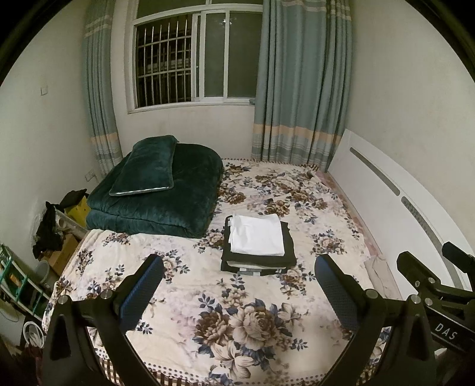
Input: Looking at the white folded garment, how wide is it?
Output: 23.8 cm.
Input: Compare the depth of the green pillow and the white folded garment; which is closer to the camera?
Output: The white folded garment.
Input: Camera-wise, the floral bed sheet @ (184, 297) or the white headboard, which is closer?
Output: The floral bed sheet.
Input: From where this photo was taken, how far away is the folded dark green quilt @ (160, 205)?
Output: 94.4 cm.
